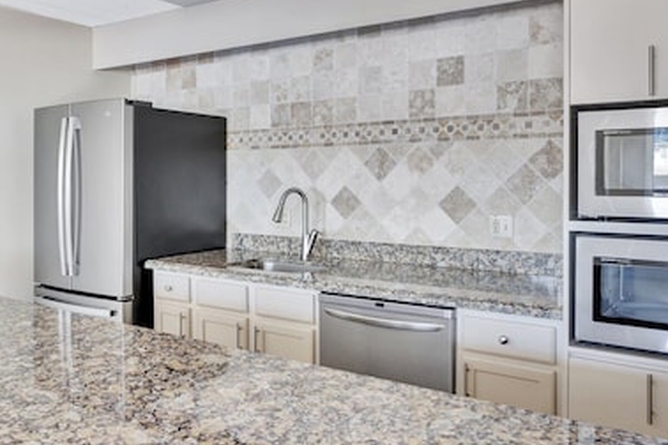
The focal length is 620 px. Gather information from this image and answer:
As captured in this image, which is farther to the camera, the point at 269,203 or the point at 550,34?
the point at 269,203

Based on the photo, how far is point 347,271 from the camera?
312 centimetres

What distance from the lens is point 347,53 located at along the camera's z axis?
3.47 metres

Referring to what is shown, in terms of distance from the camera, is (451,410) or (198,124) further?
(198,124)

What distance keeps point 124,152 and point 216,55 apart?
1077 millimetres

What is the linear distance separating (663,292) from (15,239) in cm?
344

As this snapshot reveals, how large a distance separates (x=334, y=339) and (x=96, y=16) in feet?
8.64

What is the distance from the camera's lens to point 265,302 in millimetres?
2998

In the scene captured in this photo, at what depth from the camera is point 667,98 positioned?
6.99 ft

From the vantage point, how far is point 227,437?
905 millimetres

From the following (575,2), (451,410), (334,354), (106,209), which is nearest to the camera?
(451,410)

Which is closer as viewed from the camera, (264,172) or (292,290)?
(292,290)

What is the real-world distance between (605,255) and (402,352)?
2.81 feet

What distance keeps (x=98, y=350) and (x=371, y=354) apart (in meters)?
1.53

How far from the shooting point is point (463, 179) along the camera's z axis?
3153 millimetres

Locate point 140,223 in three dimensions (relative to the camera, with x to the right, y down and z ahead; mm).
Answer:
(-1069, 4, 3337)

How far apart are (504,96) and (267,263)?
1.56m

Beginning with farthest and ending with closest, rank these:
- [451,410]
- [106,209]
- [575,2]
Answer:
[106,209] → [575,2] → [451,410]

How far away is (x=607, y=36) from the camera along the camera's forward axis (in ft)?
7.22

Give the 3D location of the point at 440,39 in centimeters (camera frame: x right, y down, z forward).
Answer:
(53, -93, 317)

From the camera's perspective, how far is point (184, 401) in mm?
1039

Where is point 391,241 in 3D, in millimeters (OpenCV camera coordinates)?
(294, 93, 3371)

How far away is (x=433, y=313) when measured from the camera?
2.55m
